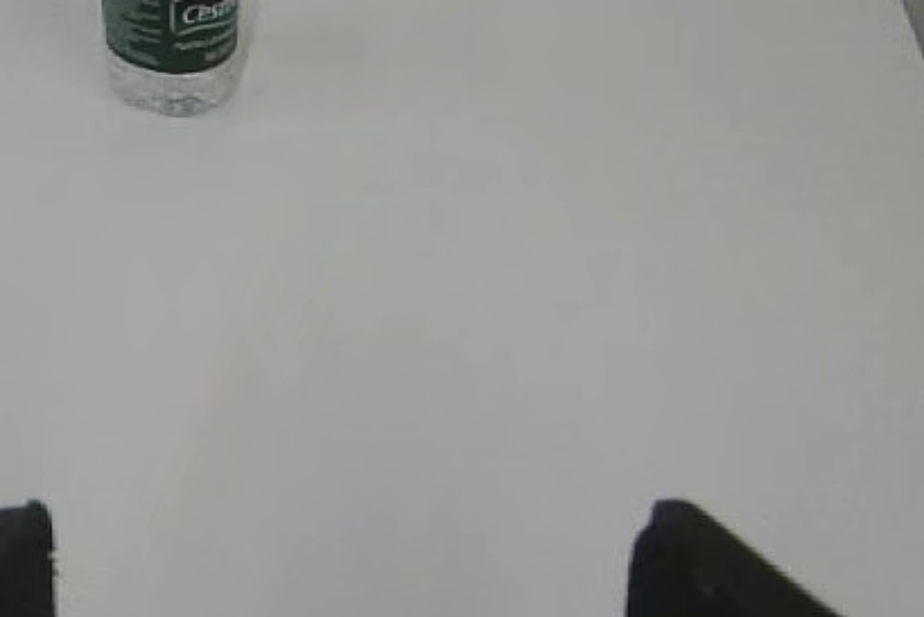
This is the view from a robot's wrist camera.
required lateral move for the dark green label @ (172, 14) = left
